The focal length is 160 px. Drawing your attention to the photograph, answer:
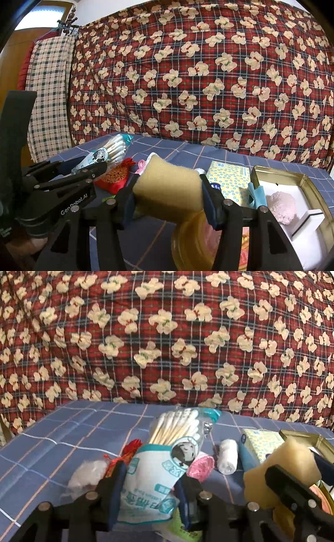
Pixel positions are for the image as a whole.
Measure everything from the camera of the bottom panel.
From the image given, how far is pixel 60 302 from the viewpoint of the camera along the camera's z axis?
0.37 meters

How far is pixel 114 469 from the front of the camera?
0.326 feet

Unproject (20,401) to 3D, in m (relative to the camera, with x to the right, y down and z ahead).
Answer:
(-0.642, -0.045, 0.499)

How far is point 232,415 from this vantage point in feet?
1.57

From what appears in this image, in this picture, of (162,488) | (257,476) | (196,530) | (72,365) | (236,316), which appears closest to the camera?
(196,530)

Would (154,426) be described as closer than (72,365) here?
Yes

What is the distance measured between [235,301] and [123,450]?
488 millimetres

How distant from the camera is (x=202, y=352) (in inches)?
17.11

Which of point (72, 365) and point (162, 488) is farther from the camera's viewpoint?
point (72, 365)

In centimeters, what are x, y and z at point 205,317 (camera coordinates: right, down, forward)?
(11.3, -24.8, 39.4)

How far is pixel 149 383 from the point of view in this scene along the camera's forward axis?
477 mm

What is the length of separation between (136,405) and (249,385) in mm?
367

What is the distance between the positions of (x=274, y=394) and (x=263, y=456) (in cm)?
39.5

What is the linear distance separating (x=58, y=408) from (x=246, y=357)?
0.61 metres

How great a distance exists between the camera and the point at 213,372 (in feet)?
1.50

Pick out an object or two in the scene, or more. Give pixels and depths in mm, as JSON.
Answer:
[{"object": "white roll", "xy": [227, 456], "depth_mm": 242}, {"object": "blue checked tablecloth", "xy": [29, 455], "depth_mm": 209}]

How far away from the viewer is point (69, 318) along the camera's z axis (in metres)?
0.39

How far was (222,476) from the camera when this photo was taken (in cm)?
23.2
